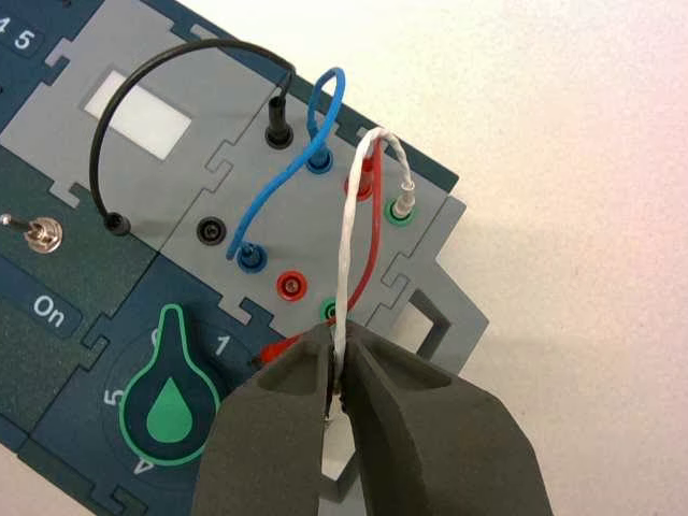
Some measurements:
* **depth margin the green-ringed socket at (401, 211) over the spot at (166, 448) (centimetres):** 3.3
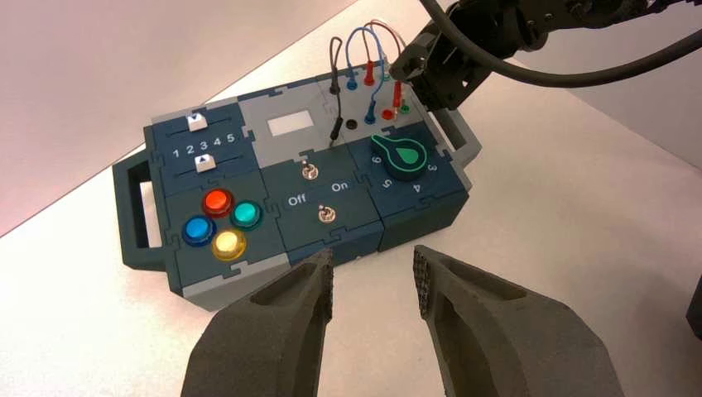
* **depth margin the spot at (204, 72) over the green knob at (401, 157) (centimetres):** 12.8
